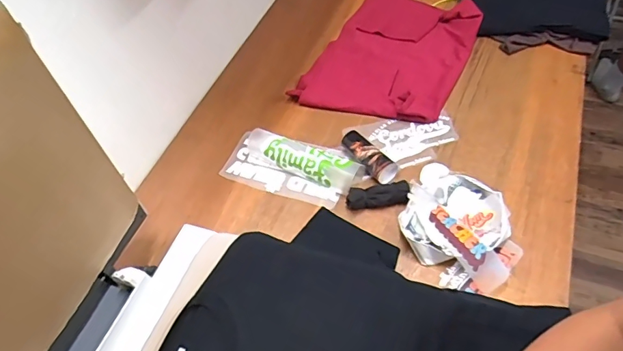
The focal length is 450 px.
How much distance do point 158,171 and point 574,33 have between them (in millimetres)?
1090

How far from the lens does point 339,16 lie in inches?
53.01

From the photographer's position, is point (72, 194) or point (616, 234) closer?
point (72, 194)

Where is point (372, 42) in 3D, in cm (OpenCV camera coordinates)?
(16.8, -36.2, 121.4)

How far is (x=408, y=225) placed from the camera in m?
0.85

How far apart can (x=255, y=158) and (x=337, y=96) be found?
0.25 meters

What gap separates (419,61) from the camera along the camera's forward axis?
1150mm

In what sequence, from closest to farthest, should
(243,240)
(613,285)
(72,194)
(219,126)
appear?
1. (72,194)
2. (243,240)
3. (219,126)
4. (613,285)

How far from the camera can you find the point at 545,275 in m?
0.79

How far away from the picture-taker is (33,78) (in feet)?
1.78

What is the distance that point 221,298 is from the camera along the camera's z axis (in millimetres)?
740

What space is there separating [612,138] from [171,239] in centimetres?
189.3

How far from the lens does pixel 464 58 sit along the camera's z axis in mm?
1151

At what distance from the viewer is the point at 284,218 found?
3.082ft

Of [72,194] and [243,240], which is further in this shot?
[243,240]

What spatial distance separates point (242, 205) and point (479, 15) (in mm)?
809

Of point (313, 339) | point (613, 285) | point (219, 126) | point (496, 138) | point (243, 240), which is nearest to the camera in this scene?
point (313, 339)

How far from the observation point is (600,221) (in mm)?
1652

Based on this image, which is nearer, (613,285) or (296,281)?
(296,281)

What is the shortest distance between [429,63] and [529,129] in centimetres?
30.7

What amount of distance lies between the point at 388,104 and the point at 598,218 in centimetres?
114.2

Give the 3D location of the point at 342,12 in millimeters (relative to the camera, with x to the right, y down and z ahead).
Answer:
(96, -493, 1351)

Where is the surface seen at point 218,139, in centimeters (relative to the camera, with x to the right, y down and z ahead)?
(-22.0, -8.7, 110.4)
